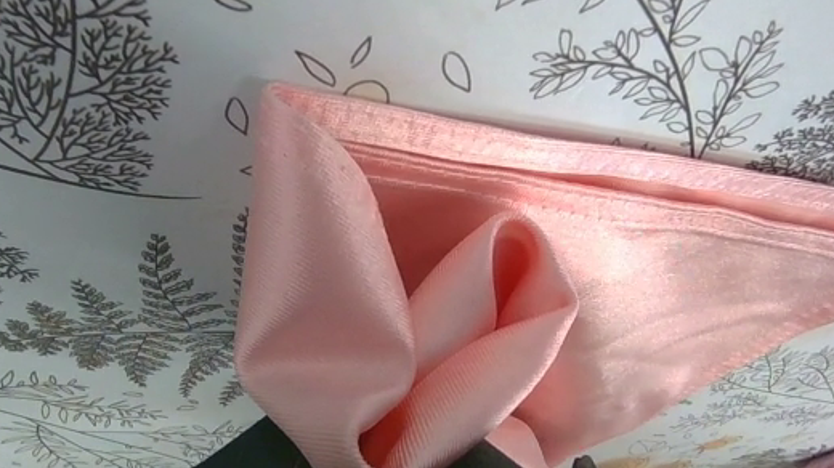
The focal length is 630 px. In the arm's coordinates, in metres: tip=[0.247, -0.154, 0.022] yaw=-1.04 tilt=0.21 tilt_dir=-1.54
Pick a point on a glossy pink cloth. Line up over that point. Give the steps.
Glossy pink cloth: at (459, 284)
Where the gripper would land: (360, 333)
Gap right in the image ≈ 0.016 m
Gap up in the image ≈ 0.038 m
Image right, in the arm's axes = (cos(yaw), sin(yaw)) = (cos(-1.04), sin(-1.04)) = (0.506, -0.862)
Image up, in the arm's axes = (-sin(yaw), cos(yaw)) = (0.862, 0.506)
Move = gap right * image right + gap up * image up = 0.016 * (0.506, -0.862) + 0.038 * (0.862, 0.506) = (0.041, 0.005) m
Target = tip + move = (0.247, -0.154) + (0.041, 0.005) = (0.288, -0.149) m
Length of the move = sqrt(0.041^2 + 0.005^2) = 0.041 m
Lined up before the move (within 0.02 m)? 0.041 >= 0.02, so no
